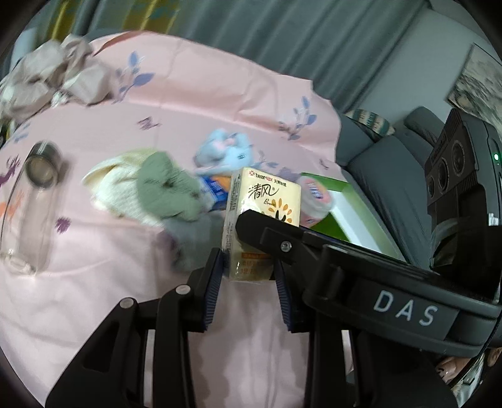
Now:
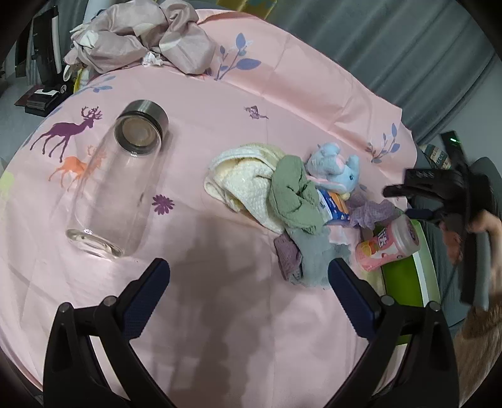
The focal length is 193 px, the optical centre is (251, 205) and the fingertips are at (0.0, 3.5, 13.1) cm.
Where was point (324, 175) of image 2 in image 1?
[211, 162]
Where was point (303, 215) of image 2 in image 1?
[166, 204]
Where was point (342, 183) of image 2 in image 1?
[228, 164]
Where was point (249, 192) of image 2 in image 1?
[114, 195]
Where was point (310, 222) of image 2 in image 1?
[174, 209]
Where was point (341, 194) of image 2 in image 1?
[230, 175]
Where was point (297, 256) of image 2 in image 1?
[175, 244]
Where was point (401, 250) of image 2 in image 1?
[307, 214]
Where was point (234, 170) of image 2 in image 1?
[102, 180]
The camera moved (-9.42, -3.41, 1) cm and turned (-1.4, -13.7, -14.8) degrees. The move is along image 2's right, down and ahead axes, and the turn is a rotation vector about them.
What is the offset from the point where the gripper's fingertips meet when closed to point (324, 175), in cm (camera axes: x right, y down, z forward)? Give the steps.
In image 1: (211, 162)
Lens distortion: too large to triangulate
Depth by eye: about 30.0 cm
Right of the camera: about 12.1 cm
Down from the camera: about -5.0 cm
Offset = (right, down, depth) - fingertips = (12.1, -5.0, 30.0) - (0.0, 3.5, 13.1) = (12.1, -8.5, 16.9) cm
Between the fingers? no
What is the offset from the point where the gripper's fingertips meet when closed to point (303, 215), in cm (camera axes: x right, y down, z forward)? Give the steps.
In image 1: (166, 204)
Lens distortion: too large to triangulate
Depth by eye: about 20.4 cm
Right of the camera: about 5.7 cm
Down from the camera: about 1.1 cm
Offset = (right, down, depth) - fingertips = (5.7, 1.1, 20.4) - (0.0, 3.5, 13.1) = (5.7, -2.4, 7.3) cm
Between the fingers? no
